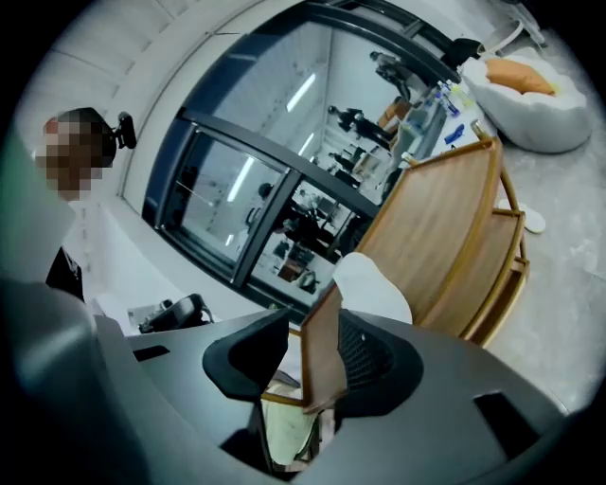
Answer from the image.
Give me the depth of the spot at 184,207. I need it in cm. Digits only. 92.1
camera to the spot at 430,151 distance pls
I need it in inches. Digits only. 27.2
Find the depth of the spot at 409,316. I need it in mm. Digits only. 156
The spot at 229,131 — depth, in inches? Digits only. 26.0
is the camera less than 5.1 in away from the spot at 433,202 No.
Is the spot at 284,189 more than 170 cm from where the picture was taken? No.
